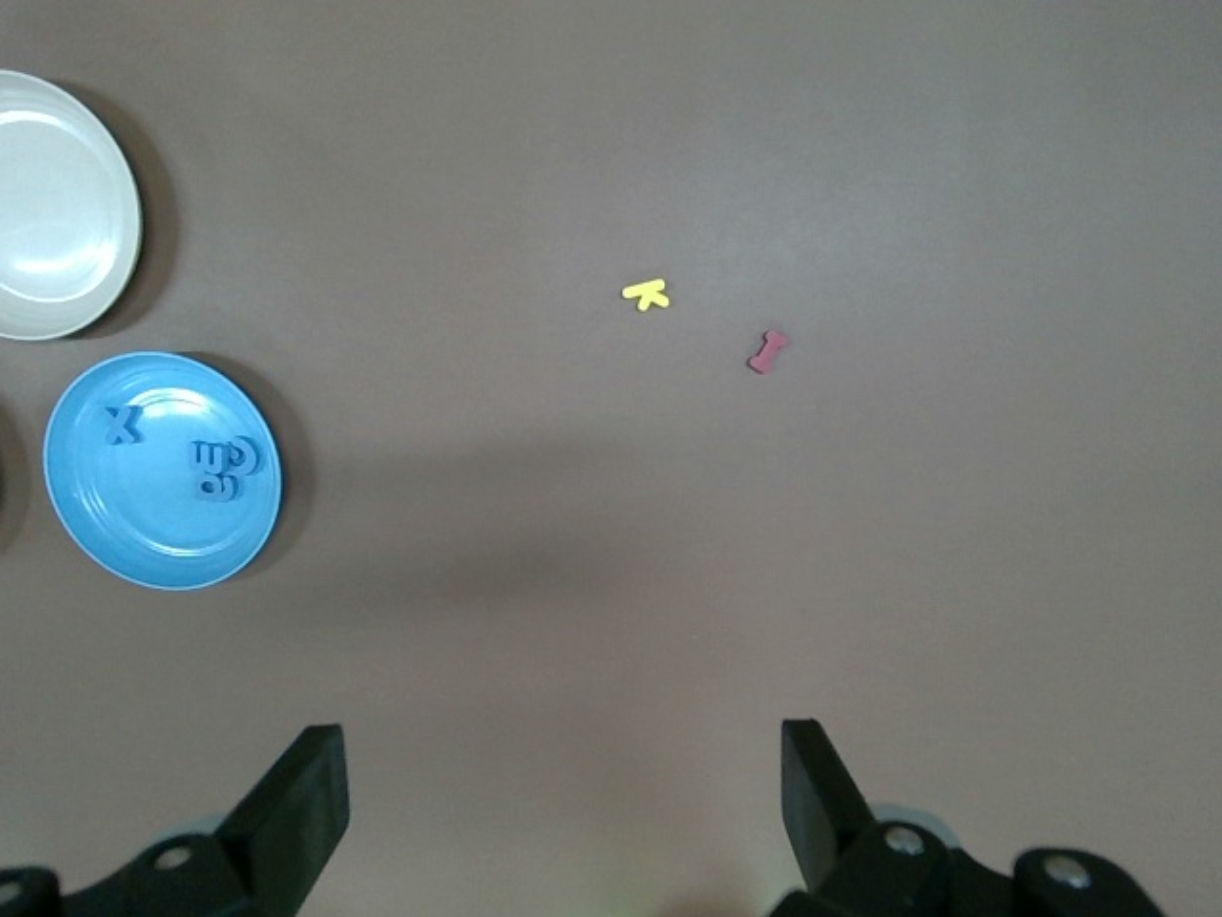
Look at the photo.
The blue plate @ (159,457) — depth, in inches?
About 24.3 in.
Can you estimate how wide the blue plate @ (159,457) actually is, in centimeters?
20.1 cm
